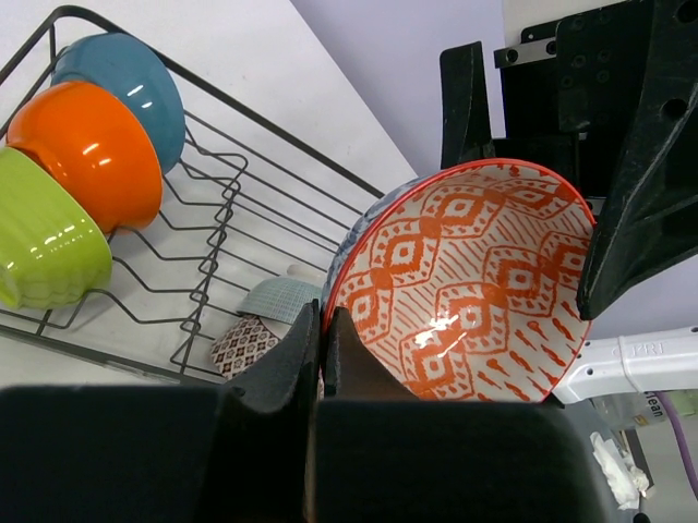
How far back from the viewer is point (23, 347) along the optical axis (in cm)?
31.8

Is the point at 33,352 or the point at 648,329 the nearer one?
the point at 33,352

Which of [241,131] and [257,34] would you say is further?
[257,34]

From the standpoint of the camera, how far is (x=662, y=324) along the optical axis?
0.721 meters

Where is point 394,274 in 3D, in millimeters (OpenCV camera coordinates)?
(20, 4, 184)

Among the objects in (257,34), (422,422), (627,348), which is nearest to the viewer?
(422,422)

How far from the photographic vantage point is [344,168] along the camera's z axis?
0.629 m

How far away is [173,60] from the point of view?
501mm

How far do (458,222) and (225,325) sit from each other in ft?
1.005

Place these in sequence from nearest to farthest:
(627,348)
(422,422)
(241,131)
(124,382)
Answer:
(422,422)
(124,382)
(627,348)
(241,131)

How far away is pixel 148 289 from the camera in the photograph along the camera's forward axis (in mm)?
388

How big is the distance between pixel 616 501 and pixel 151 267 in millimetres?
919

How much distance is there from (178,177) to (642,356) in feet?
1.715

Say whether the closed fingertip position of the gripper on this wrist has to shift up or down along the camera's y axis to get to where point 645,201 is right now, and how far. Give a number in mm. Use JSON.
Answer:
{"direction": "up", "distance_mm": 42}

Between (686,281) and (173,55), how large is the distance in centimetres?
80.8

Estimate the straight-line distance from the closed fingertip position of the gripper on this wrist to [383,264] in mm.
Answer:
41

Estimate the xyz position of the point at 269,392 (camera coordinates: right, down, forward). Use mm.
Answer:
(-14, 23, 74)

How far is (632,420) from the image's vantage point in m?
0.896

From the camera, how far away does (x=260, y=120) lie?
1.816 feet

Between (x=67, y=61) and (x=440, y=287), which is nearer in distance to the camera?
(x=440, y=287)

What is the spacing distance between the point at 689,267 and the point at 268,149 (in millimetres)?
657

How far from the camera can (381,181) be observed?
0.678 meters

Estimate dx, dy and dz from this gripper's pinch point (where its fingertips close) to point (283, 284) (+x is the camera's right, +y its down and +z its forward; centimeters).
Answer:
(-4.9, 0.0, 21.3)

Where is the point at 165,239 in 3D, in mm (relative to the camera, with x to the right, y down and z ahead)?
(-178, -24, 416)

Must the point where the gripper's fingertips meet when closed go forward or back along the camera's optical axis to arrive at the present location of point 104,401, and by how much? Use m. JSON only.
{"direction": "back", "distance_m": 0.117}

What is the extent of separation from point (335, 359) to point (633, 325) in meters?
0.831

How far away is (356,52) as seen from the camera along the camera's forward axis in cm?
72.4
